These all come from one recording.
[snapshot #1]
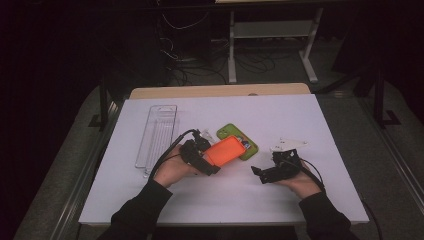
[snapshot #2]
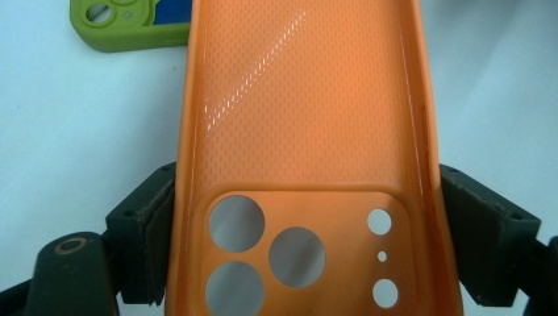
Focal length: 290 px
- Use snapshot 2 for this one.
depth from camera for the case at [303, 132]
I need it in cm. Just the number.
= 8.4
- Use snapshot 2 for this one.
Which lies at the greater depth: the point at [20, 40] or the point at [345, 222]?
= point at [20, 40]
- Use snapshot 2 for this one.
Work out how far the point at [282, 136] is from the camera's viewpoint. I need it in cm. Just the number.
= 8.3
